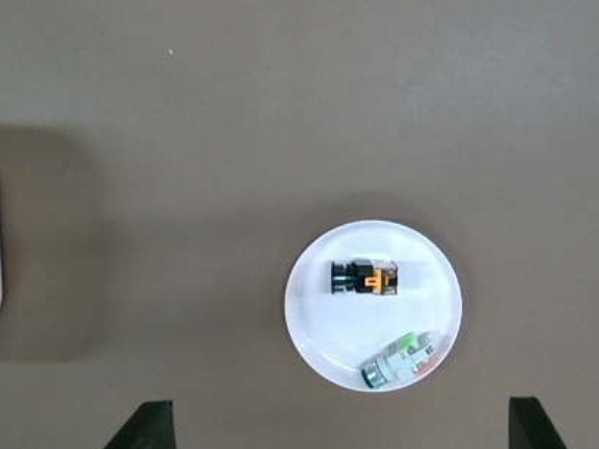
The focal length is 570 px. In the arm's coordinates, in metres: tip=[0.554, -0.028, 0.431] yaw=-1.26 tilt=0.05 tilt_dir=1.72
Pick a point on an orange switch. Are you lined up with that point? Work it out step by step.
Orange switch: at (368, 280)
Where the gripper would land: (384, 214)
Offset right in the picture ≈ -0.015 m
Offset up in the picture ≈ -0.061 m
Picture right, in the arm's axes = (cos(yaw), sin(yaw)) = (cos(-1.26), sin(-1.26)) = (0.306, -0.952)
Picture up, in the arm's axes = (-sin(yaw), cos(yaw)) = (0.952, 0.306)
Move = offset right × picture right + offset up × picture up = -0.015 × (0.306, -0.952) + (-0.061) × (0.952, 0.306) = (-0.063, -0.004) m
Goal = tip + move = (0.554, -0.028) + (-0.063, -0.004) = (0.491, -0.032) m
Distance to move = √((-0.063)² + (-0.004)²) = 0.063 m
Lined up (within 0.02 m)? 0.063 ≥ 0.02, so no
